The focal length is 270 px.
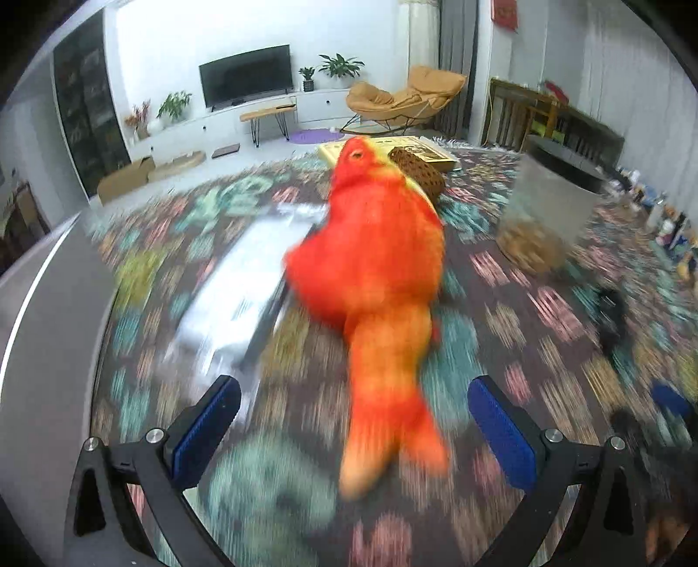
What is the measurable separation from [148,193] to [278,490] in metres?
2.47

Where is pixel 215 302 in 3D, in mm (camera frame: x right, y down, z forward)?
(-102, 2, 182)

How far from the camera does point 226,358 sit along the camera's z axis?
6.26 inches

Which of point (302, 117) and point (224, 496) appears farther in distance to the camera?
point (302, 117)

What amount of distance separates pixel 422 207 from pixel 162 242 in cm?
28.9

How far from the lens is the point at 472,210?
0.27m

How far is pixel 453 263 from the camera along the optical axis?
21.7 centimetres

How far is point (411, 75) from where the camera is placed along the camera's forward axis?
5.533 ft

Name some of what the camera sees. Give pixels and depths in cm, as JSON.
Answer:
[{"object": "flat yellow box", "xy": [430, 151], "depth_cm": 34.9}]

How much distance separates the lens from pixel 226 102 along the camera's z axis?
6.034ft

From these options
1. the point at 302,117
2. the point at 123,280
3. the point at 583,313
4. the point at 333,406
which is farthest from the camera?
the point at 302,117

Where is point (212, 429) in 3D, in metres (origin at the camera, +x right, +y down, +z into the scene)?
(-0.050, 0.046, 0.078)

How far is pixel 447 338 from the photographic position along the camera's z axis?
17.1 cm

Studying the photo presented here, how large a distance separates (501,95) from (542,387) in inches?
97.34

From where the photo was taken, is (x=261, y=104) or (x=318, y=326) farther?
(x=261, y=104)

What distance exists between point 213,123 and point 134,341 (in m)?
2.63

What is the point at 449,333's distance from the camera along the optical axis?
0.571 ft

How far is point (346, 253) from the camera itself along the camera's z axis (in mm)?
149
